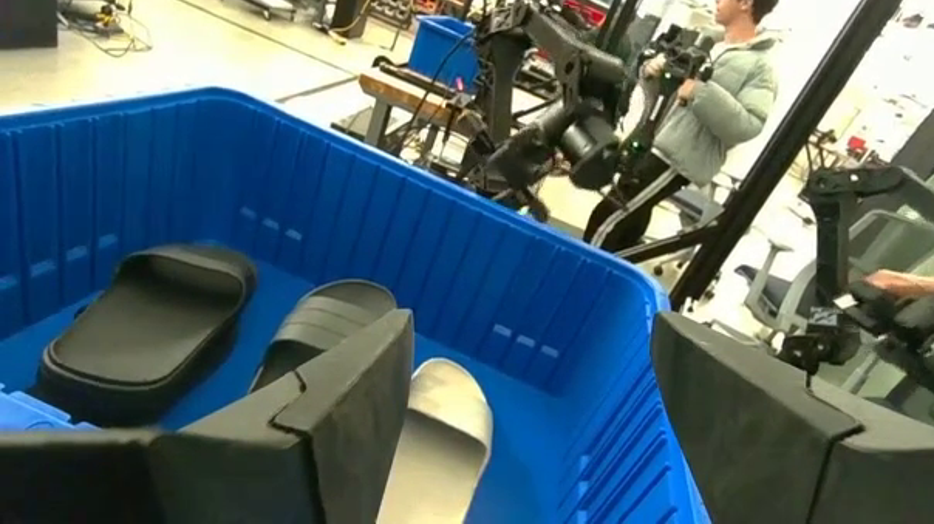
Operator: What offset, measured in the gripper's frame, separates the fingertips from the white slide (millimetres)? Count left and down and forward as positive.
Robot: (62, 276, 286)
